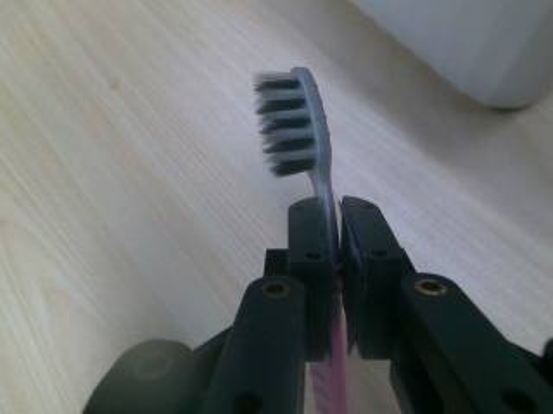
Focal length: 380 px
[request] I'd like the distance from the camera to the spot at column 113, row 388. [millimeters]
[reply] 53 millimeters.
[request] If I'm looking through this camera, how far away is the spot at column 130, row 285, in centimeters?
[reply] 16.1 centimeters.
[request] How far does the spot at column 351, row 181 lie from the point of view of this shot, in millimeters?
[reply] 152 millimeters.
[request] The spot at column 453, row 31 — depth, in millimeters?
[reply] 124 millimeters.
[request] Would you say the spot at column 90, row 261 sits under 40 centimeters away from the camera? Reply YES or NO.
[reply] YES.
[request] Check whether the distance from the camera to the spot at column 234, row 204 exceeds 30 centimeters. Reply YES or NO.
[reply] NO.
